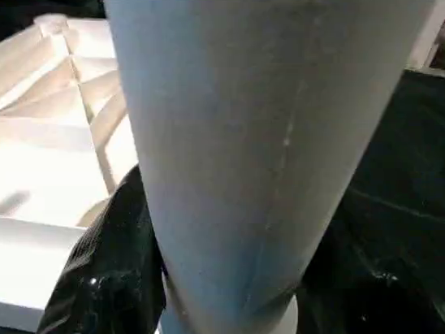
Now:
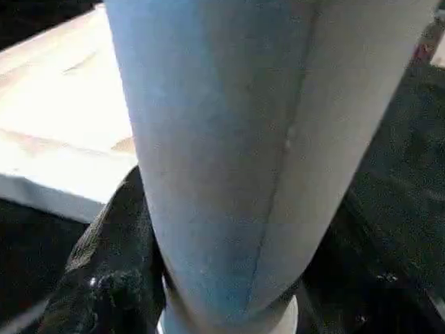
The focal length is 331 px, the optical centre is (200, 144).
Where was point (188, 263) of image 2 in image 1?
moved
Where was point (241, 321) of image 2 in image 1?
moved
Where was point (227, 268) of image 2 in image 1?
moved
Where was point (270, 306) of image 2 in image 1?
on the gripper
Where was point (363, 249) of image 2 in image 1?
on the gripper
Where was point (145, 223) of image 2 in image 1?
on the gripper
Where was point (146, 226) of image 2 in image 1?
on the gripper
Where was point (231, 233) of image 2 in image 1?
moved
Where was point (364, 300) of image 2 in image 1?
on the gripper
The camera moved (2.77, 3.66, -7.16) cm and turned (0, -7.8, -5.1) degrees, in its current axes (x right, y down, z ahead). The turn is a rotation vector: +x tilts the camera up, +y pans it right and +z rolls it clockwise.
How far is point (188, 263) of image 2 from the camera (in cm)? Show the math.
In image 1: it moved, so can't triangulate
Estimated depth ≈ 7.1 cm
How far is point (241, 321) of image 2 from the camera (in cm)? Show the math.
In image 1: it moved, so can't triangulate
Estimated depth ≈ 8.3 cm
